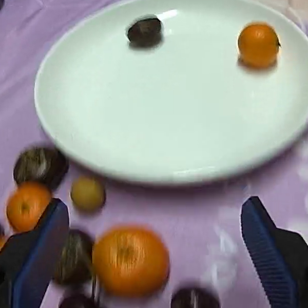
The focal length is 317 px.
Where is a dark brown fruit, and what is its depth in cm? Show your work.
Location: (145, 32)
Edge pixels: (127, 31), (162, 31)
Size in the image = 162 - 127 = 35 px
Physical size ≈ 3.6 cm
Distance from the camera = focal length × physical size / size in the image = 317 × 3.6 / 35 = 32.6 cm
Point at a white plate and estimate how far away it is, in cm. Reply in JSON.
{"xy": [110, 106], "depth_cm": 28.1}
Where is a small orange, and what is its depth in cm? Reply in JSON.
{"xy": [258, 45], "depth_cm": 27.0}
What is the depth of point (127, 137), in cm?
25.2
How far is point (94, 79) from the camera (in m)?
0.309
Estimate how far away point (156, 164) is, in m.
0.230
